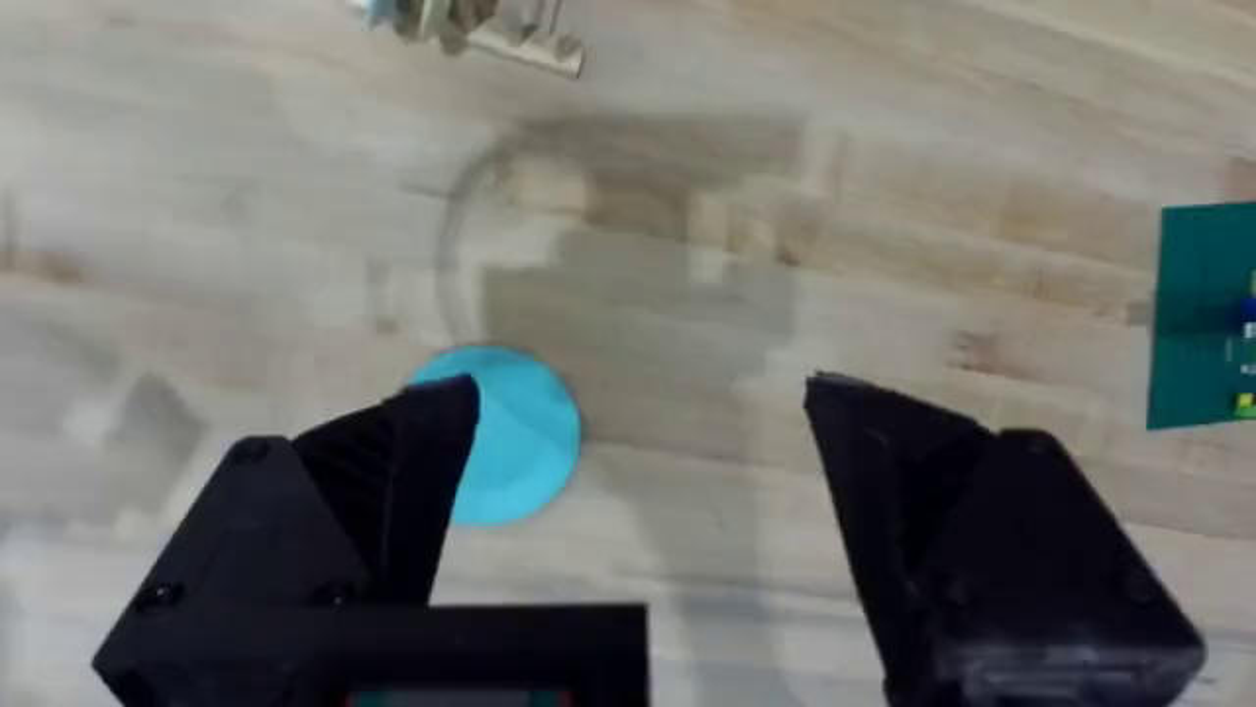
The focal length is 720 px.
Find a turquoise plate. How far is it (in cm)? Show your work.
Location: (507, 433)
Edge pixels: (478, 346), (530, 515)
Size in pixels = sqrt((530 - 478)^2 + (515 - 346)^2) = 177 px
True size: about 11.3 cm
Depth = focal length * true size / size in pixels = 720 * 11.3 / 177 = 46.0 cm
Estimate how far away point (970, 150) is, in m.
0.464
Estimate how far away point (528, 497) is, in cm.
45.4
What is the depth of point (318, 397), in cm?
43.0
